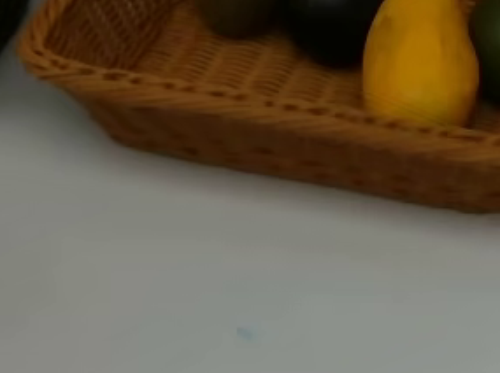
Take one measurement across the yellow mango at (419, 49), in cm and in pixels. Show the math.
Real size ≈ 5.8 cm
Opposite edges: (365, 49), (472, 49)
Apparent size = 472 − 365 = 107 px
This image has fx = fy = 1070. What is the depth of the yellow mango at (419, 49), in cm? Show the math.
Depth = focal length × real size ÷ apparent size = 1070 × 5.8 ÷ 107 = 58.0 cm
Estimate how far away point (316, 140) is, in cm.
54.0
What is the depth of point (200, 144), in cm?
57.6
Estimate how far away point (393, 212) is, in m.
0.574
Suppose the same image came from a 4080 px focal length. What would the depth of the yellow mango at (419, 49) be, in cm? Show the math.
Depth = focal length × real size ÷ apparent size = 4080 × 5.8 ÷ 107 = 221.2 cm
